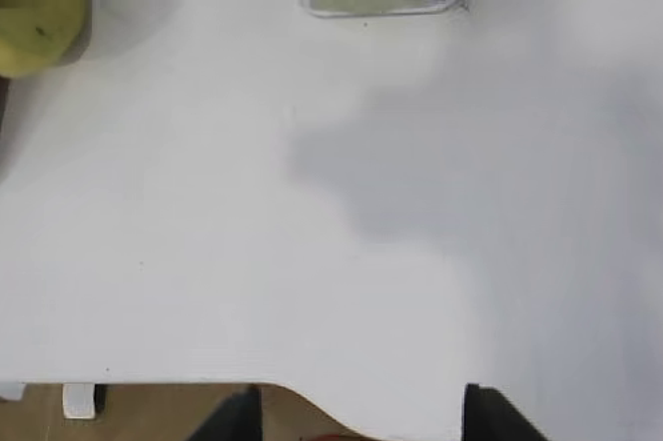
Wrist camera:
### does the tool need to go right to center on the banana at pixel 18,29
no

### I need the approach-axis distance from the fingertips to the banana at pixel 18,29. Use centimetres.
23 centimetres

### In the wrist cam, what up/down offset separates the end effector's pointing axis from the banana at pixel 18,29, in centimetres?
6 centimetres up

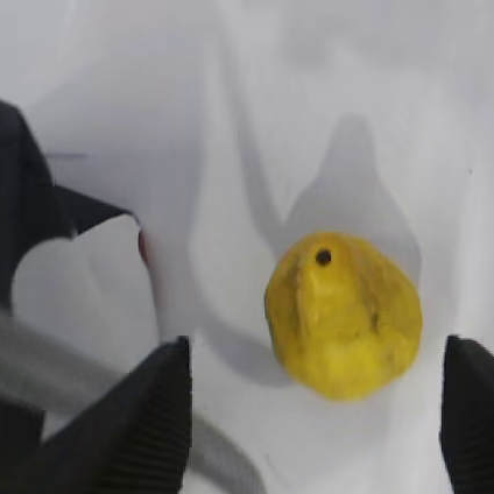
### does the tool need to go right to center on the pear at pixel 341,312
yes

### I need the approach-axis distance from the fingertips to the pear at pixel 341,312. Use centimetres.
9 centimetres

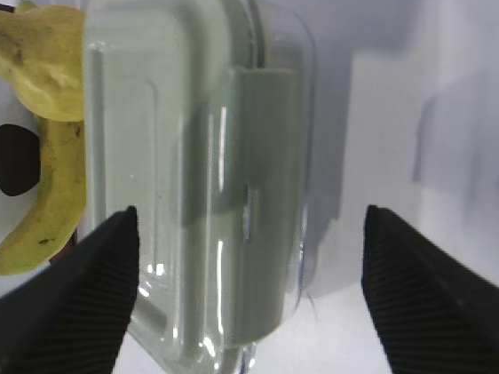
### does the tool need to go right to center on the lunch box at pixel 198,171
no

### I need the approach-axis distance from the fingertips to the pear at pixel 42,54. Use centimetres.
15 centimetres

